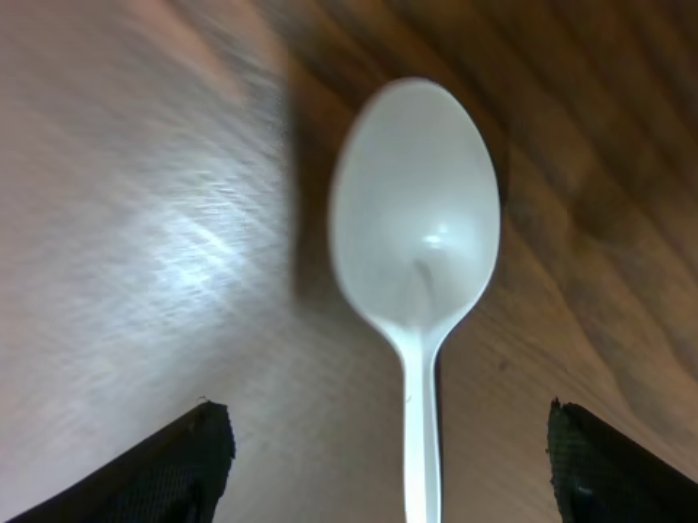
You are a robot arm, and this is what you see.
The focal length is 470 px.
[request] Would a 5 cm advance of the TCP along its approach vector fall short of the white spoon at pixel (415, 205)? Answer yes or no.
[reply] no
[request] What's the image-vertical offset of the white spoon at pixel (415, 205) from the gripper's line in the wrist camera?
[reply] 3.5 cm up relative to the gripper axis.
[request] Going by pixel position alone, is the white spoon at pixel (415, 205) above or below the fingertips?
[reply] In the photo, the white spoon at pixel (415, 205) is above the fingertips.
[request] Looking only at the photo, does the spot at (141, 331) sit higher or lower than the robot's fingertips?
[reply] The spot at (141, 331) is higher in the photo.
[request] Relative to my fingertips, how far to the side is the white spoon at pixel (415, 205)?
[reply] Roughly 0.8 cm right.
